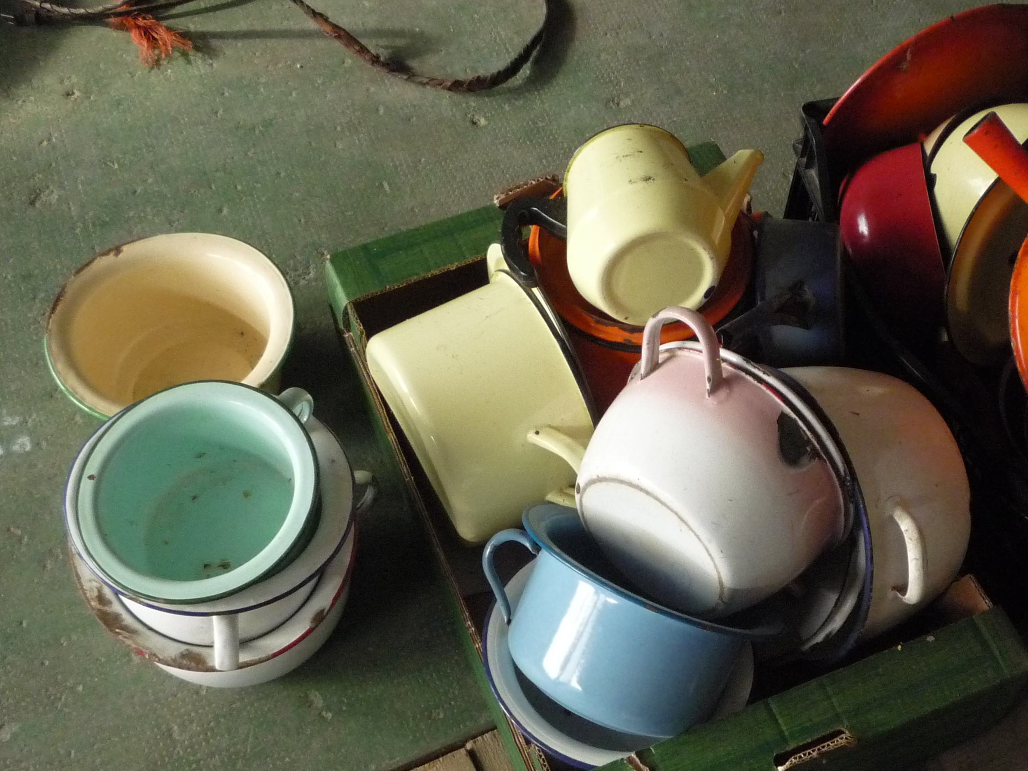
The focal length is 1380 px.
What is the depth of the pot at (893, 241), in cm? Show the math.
Opposite edges: (882, 152), (917, 341)
Actual span ≈ 18.3 cm
Span in the image = √((917 − 882)² + (341 − 152)²) = 192 px
Distance from the camera = focal length × actual span ÷ span in the image = 1380 × 18.3 ÷ 192 = 131.5 cm
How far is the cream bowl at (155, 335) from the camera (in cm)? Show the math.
Opposite edges: (46, 324), (294, 324)
Actual span ≈ 24.1 cm
Span in the image = 294 − 46 = 248 px
Distance from the camera = focal length × actual span ÷ span in the image = 1380 × 24.1 ÷ 248 = 134.1 cm
